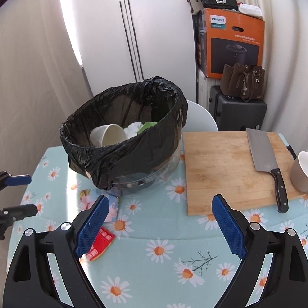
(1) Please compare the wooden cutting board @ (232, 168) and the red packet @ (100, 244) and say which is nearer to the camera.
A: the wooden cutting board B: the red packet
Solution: B
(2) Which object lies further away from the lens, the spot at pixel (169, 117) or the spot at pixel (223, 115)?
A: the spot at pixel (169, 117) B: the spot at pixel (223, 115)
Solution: B
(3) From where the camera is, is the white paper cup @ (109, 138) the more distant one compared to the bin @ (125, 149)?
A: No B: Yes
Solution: B
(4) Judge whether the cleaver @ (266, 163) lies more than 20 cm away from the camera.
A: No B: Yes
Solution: B
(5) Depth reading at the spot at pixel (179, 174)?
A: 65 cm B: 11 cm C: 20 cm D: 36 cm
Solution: D
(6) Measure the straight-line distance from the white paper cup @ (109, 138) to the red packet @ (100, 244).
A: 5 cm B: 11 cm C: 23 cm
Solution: C
